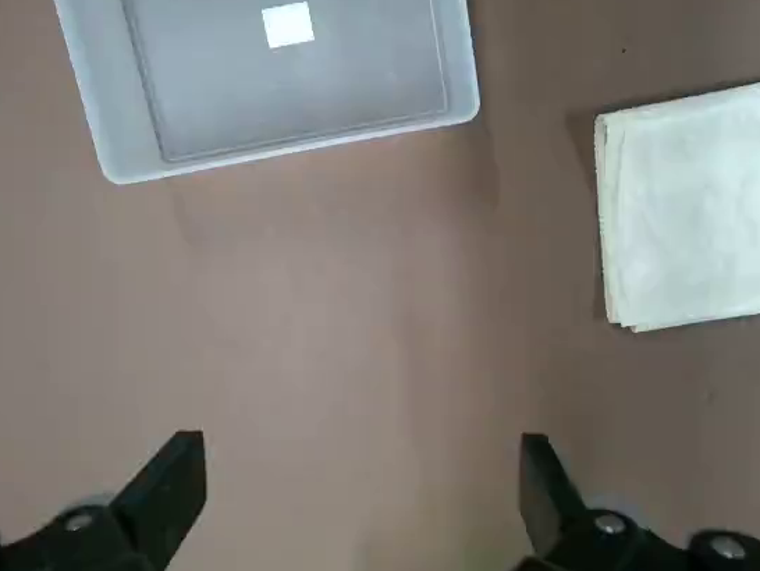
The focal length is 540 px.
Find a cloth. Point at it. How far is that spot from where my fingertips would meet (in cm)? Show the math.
Where the fingertips would meet: at (366, 442), depth ≈ 15.6 cm
Cloth: at (718, 183), depth ≈ 55.5 cm
Ahead = object depth - fingertip depth = 55.5 - 15.6 = 39.9 cm
Right of the fingertips ≈ 34.4 cm
Down from the fingertips ≈ -13.7 cm
Straight-line distance = √(ahead² + right² + down²) = √(39.9² + 34.4² + (-13.7)²) = 54.4 cm
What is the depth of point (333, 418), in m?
0.614
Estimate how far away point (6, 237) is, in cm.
56.3
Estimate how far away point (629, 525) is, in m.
0.094
